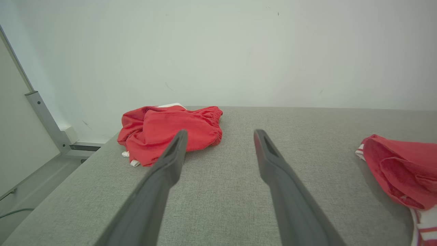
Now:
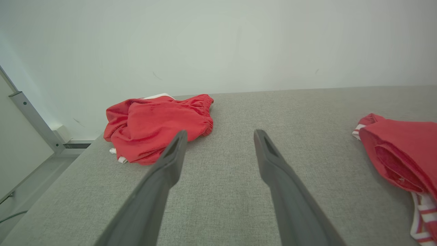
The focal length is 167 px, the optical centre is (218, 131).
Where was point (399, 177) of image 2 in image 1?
[402, 194]
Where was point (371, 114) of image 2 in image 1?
[374, 135]
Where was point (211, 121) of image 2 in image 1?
[220, 132]
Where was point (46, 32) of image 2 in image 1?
[67, 38]
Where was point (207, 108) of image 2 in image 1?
[217, 119]
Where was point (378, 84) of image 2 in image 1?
[381, 107]
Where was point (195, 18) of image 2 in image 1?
[209, 36]
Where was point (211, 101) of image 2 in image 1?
[221, 113]
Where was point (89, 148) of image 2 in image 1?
[100, 150]
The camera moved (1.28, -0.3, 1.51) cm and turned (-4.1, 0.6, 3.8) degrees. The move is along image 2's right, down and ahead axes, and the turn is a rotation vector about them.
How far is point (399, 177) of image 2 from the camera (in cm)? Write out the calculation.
Same point in image 1: (402, 194)
Lens distortion: too large to triangulate
Depth ~ 17.8 cm
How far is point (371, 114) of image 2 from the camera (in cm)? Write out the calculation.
Same point in image 1: (374, 135)
Lens distortion: too large to triangulate
Depth ~ 24.5 cm
